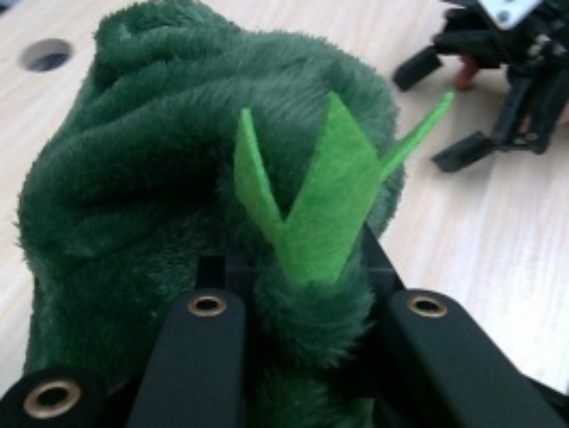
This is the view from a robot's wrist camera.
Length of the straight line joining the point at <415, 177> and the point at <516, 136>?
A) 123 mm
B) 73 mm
B)

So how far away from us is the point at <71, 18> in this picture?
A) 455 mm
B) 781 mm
A)

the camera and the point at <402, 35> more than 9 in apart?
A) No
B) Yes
B)

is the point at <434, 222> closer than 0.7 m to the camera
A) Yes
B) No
A)

